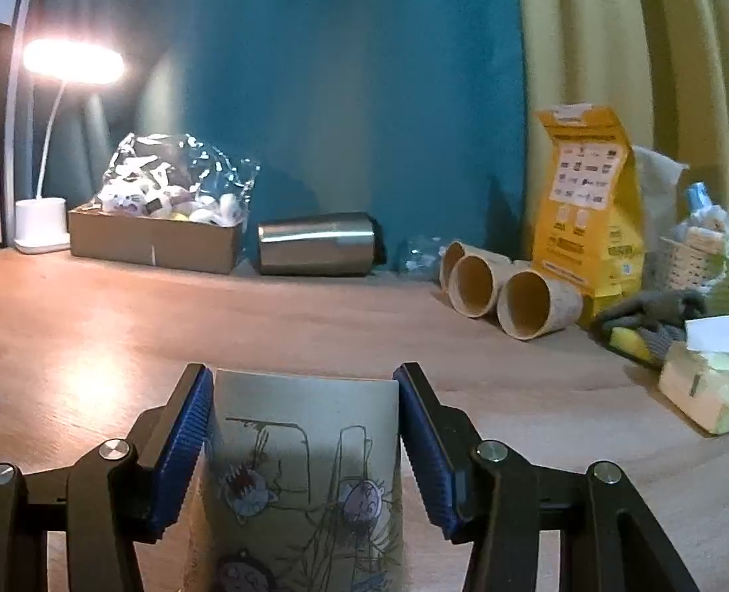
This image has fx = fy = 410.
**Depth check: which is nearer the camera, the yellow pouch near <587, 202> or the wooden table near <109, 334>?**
the wooden table

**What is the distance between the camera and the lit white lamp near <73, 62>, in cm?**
39.3 cm

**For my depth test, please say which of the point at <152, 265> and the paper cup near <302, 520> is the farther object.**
the point at <152, 265>

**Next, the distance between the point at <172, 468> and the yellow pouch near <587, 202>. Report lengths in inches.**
19.5 in

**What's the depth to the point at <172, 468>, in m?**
0.076 m

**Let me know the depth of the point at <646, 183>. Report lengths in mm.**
447 mm

